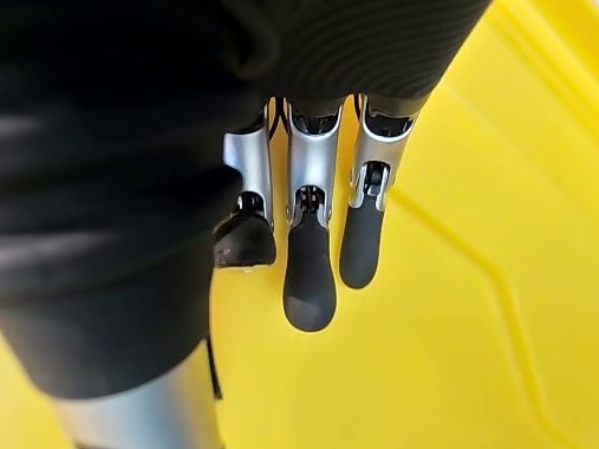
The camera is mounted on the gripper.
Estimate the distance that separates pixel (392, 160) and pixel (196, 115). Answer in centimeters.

8.8 cm

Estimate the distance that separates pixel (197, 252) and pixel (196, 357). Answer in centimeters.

2.2 cm

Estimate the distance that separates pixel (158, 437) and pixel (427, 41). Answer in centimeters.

9.1 cm

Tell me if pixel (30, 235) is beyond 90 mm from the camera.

no

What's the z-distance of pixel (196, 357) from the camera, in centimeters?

6.8 cm

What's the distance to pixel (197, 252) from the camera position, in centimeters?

6.1 cm

